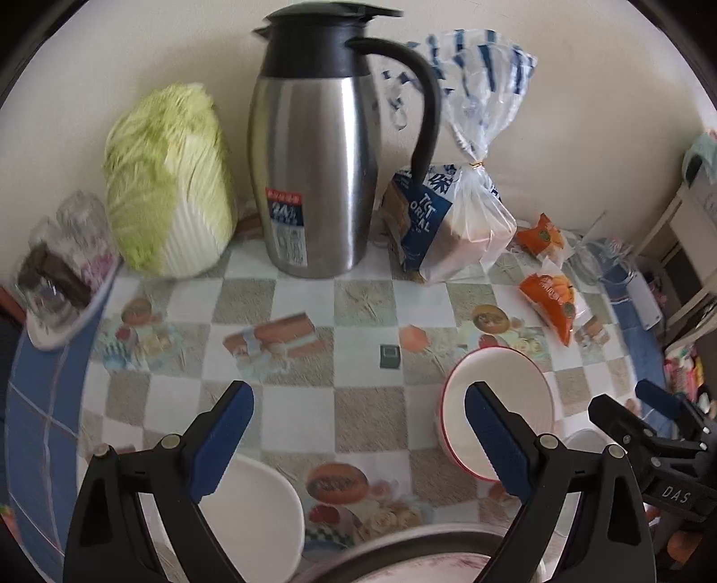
Give an estimate of the distance between the spot at pixel [492, 187] and the spot at pixel [144, 288]. I need it in millimeters. Leave out the unit.
430

For this image, is the spot at pixel [144, 288] less than 610 mm away from the camera? (yes/no)
Yes.

The spot at pixel [356, 97] closer than 90 mm to the lens? (yes/no)
No.

From the camera, how far is the spot at pixel [313, 461]? I need it in millimeters. Leave out the unit.
210

Give the depth of the spot at pixel [492, 187] relative to the camera. I need it in millimeters. Leave out the unit.
244

I want to know how far the spot at pixel [194, 214] is from the camera. I need it in millimeters. Leave out the unit.
207

